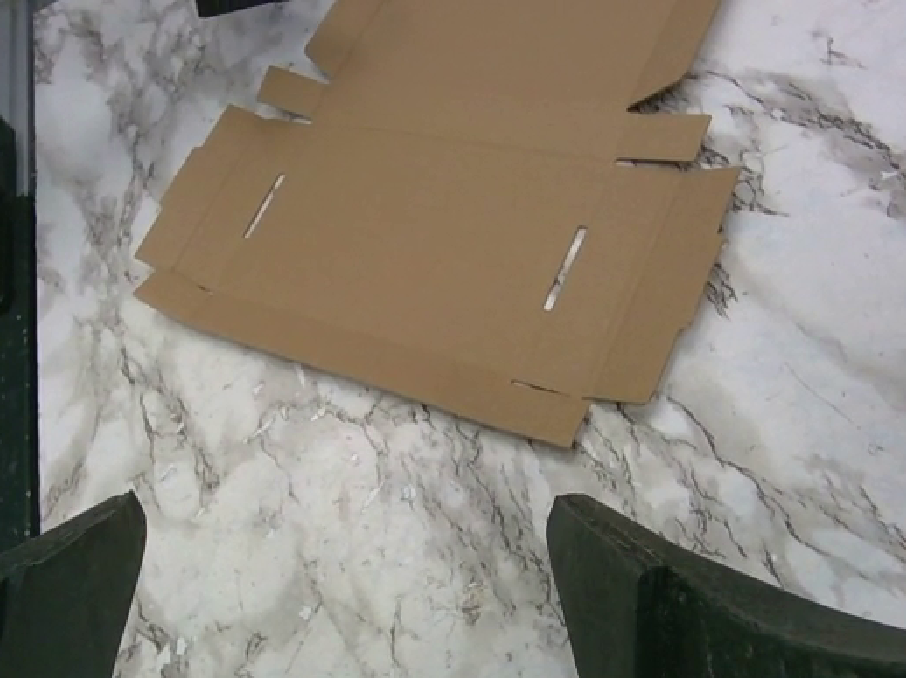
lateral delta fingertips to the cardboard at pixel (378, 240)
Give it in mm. 12 mm right.
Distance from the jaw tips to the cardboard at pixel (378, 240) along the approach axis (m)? 0.246 m.
